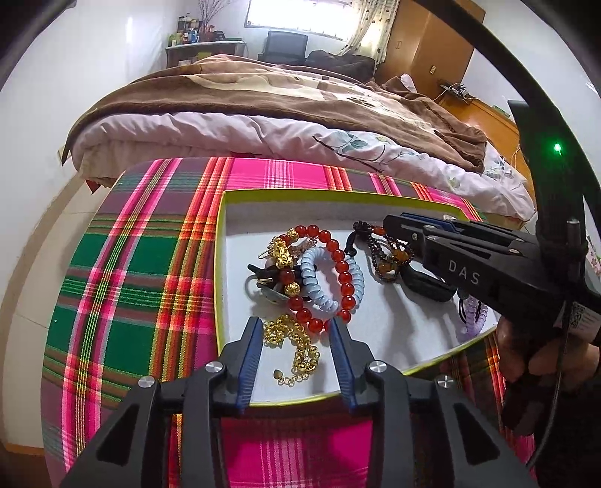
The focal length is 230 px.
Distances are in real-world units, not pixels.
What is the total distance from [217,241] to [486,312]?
25.2cm

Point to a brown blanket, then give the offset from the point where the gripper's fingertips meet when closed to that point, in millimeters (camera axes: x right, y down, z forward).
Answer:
[263, 94], offset (-112, -585, 473)

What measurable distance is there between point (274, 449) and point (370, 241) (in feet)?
0.57

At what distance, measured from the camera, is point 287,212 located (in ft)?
0.64

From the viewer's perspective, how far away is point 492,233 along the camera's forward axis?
127mm

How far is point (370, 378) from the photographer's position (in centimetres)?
7.3

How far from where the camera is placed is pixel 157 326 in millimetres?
129

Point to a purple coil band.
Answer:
(473, 319)

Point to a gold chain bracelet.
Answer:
(300, 346)

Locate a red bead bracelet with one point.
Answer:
(338, 270)

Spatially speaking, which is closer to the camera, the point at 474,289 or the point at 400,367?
the point at 474,289

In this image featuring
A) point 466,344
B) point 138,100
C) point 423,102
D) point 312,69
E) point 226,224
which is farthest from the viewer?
point 312,69

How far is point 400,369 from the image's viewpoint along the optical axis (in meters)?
0.14

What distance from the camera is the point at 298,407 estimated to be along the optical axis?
118 mm

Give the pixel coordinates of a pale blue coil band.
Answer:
(319, 278)

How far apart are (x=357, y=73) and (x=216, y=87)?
190.0 cm

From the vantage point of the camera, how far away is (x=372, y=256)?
0.635 feet

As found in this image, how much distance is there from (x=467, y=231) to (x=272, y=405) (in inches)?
7.01

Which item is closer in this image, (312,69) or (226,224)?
(226,224)

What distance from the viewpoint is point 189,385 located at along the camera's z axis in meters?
0.06

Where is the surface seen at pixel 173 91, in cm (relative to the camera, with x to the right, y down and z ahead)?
(-37.2, -51.3, 47.3)

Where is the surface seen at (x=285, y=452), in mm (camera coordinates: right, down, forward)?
(-7, 110, 100)

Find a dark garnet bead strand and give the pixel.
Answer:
[383,252]
